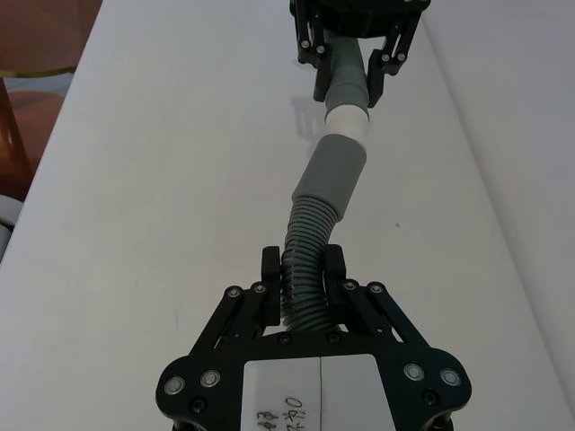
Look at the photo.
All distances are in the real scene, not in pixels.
(1) How far would I have to move to get from pixel (389, 107) to pixel (268, 186) in a straight line?
Solution: ~22.3 cm
(2) What's the as-the-crow-flies distance from pixel (551, 390) to pixel (34, 89)?
Solution: ~130.7 cm
(3) Which is closer to the camera if you compare pixel (389, 107) and pixel (529, 305)?
Solution: Pixel (529, 305)
(4) What's the camera's distance to pixel (163, 325)?
Solution: ~26.8 cm
(5) what depth is pixel (268, 186) at
Solution: ~35.2 cm
(6) How far does the camera sit from pixel (545, 239)?
Solution: ~41.3 cm
(7) Are the camera and pixel (34, 89) less than 78 cm apart?
Solution: Nope
(8) Pixel (551, 390): more than 70 cm from the lens or not?
Solution: Nope
